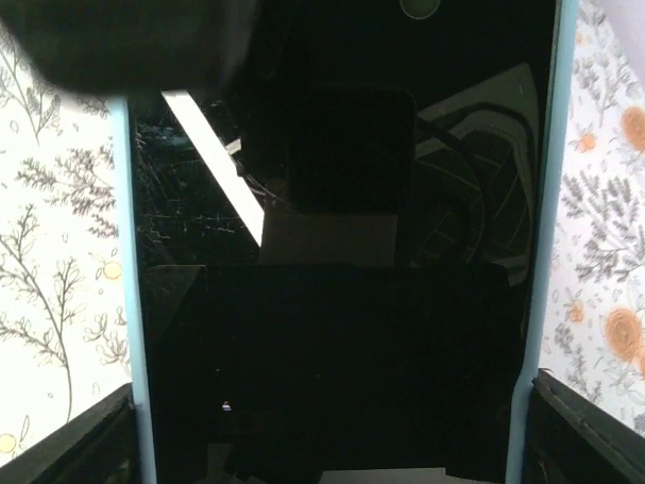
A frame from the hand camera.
Input: I want to know how far the phone near (337,248) is from the camera. Round it.
Output: 8 centimeters.
Input: hey which is further back, the surface at (19,148) or the light blue case near (131,301)
Output: The surface at (19,148).
Input: The surface at (531,183) is how far from the camera? Round it.
Output: 8 centimeters.
